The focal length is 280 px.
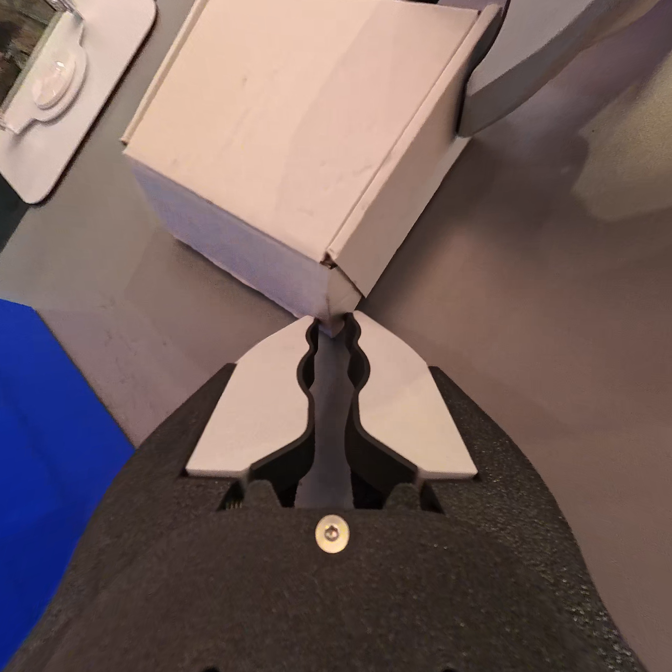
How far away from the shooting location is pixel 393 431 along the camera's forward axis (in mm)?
72

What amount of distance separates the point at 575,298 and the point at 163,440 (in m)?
0.161

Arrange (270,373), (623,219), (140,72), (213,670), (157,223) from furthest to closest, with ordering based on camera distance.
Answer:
(140,72)
(157,223)
(623,219)
(270,373)
(213,670)

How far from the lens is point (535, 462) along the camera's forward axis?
0.387 feet

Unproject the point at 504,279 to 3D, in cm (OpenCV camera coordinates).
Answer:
(7.9, -2.6, 13.2)

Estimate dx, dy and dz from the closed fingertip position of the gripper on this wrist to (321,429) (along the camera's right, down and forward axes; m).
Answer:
(-0.007, 0.059, 0.007)

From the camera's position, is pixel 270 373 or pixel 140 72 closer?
pixel 270 373

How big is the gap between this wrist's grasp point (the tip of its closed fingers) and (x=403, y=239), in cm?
5.4

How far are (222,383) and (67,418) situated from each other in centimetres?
16.1

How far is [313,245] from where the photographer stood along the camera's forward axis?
4.24 inches

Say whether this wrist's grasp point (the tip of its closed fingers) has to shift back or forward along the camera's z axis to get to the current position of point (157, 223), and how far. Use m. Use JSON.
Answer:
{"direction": "forward", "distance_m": 0.073}

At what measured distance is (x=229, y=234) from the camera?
0.137m

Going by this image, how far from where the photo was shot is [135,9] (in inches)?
10.47

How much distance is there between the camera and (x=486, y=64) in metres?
0.096

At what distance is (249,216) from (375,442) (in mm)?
102

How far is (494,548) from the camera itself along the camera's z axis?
0.048m

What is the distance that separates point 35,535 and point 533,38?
24.8 cm

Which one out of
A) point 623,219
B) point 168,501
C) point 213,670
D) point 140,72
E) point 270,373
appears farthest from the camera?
point 140,72

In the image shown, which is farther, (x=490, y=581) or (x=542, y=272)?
(x=542, y=272)

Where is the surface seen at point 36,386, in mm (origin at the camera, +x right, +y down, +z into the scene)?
(-190, 32, 179)

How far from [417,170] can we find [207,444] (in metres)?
0.123

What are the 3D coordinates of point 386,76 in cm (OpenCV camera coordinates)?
(1.9, -9.8, 10.6)

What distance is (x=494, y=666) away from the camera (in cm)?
3.7

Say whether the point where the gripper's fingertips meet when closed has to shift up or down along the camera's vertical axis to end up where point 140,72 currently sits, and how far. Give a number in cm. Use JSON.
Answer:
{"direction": "up", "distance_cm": 23.0}

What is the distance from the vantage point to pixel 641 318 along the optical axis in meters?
0.114

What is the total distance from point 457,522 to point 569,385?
10.2 centimetres

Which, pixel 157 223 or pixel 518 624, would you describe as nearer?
pixel 518 624
